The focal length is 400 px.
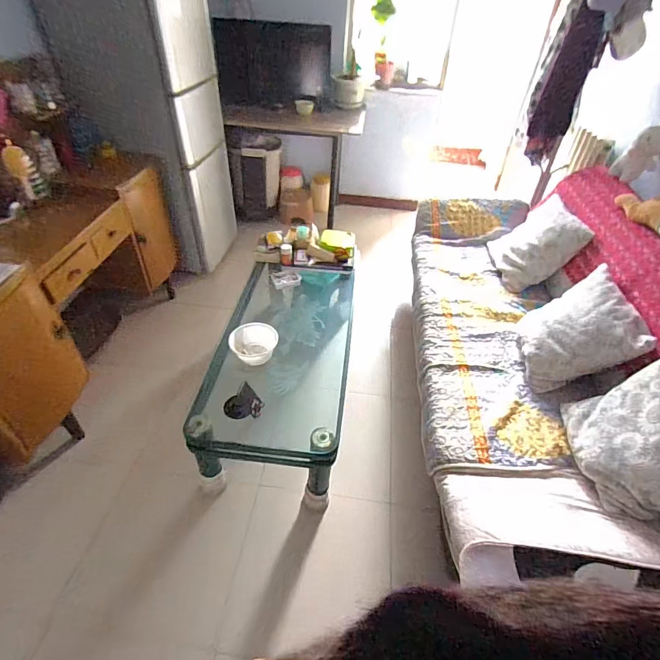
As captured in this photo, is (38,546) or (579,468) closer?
(579,468)

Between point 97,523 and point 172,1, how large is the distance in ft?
7.28

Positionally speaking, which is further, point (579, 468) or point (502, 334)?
point (502, 334)

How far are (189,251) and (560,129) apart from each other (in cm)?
223.1

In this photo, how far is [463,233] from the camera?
2257 millimetres

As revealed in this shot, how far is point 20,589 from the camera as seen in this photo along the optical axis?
1.24 m

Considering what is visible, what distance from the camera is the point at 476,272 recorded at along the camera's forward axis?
6.682 ft

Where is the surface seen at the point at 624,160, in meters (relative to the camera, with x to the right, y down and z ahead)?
(1.349, -0.779, 1.813)

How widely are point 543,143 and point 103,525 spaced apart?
2.81 m

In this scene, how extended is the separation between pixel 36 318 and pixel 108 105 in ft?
4.12

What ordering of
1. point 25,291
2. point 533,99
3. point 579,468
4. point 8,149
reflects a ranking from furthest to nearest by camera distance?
point 533,99
point 8,149
point 25,291
point 579,468

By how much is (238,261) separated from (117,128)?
102.4cm

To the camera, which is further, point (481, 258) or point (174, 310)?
point (174, 310)

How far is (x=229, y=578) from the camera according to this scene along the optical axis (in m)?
1.38

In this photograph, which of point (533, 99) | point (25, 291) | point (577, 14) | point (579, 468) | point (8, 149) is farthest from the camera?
point (533, 99)

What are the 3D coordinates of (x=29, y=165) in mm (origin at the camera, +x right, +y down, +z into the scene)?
(-1299, -708, 1709)

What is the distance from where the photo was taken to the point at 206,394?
1.45 meters

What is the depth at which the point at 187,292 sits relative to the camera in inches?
99.56

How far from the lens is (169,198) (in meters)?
2.24

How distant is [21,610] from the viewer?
120.7 centimetres

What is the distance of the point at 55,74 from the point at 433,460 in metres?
2.37

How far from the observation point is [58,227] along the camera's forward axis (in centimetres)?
183.0

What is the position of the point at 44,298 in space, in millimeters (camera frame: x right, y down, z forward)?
(-1026, -112, 1423)
